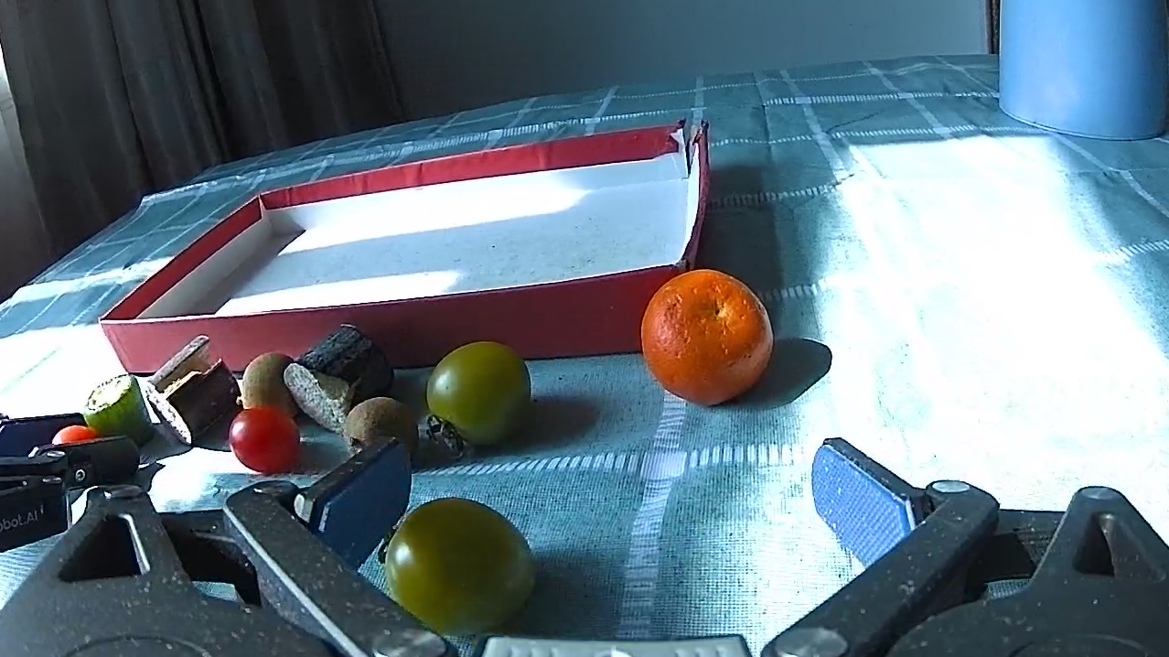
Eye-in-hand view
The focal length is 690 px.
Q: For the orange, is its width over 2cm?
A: Yes
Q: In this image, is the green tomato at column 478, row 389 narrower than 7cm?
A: Yes
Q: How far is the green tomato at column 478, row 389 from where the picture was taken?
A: Roughly 22.0cm
